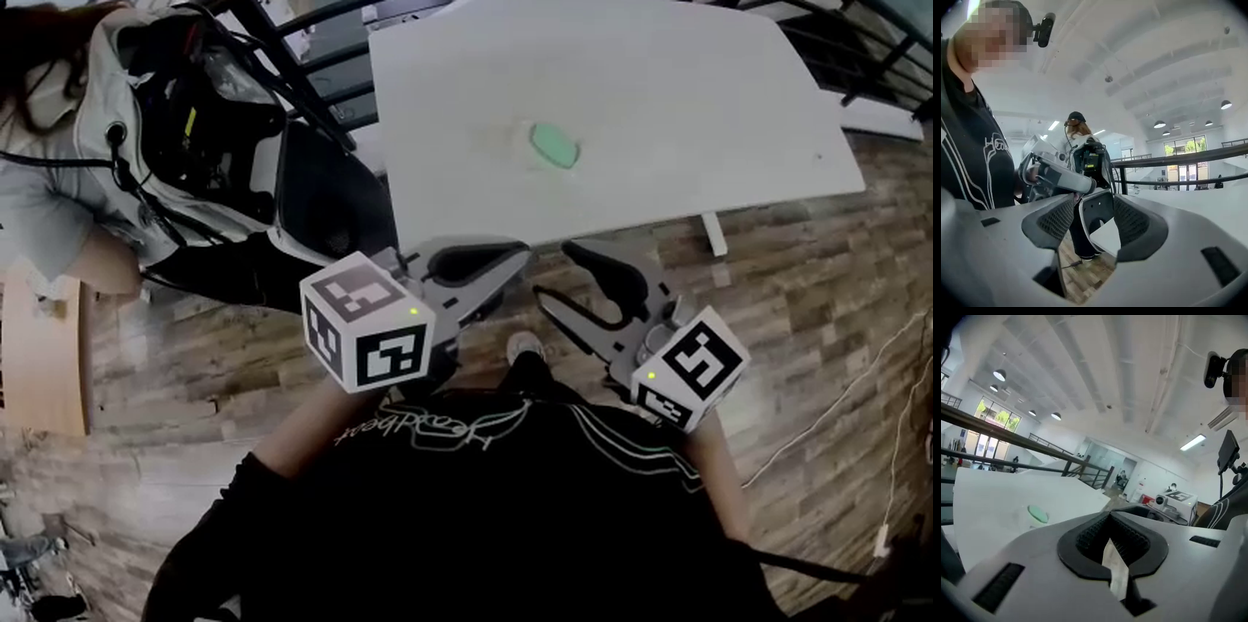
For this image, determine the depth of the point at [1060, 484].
Approx. 0.90 m.
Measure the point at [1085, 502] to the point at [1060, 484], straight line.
Approx. 0.33 m.
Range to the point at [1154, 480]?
Approx. 3.58 m.
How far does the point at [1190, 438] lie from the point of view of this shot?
Approx. 2.34 m.
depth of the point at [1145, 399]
Approx. 2.39 m.
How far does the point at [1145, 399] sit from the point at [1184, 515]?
Approx. 3.75 m.
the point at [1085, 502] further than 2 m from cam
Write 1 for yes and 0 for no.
0
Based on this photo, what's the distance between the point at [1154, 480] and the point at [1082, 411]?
Approx. 6.05 m.
